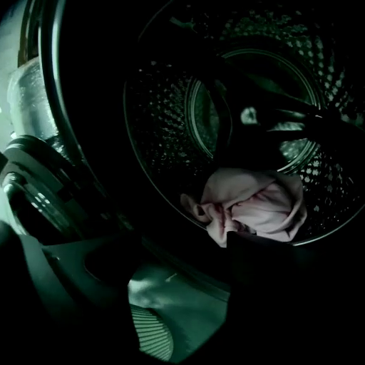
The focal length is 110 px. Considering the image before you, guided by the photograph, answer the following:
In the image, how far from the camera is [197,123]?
44.8 centimetres

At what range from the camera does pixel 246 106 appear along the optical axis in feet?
0.968

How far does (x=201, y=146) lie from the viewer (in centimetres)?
49.3

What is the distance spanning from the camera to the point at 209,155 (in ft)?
1.621
